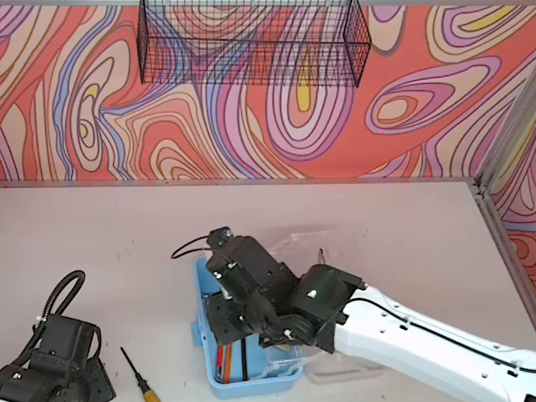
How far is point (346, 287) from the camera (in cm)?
55.0
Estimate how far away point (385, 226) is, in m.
1.171
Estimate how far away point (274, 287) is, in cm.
58.9
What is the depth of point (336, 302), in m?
0.538
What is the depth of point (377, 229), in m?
1.159
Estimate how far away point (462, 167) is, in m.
1.278
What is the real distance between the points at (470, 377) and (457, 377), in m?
0.012
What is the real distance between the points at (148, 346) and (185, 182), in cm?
45.1
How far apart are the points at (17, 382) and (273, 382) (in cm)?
42.4
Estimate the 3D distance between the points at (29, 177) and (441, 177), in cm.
99.9
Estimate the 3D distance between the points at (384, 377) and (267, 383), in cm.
23.0
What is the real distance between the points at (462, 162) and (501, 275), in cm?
31.0
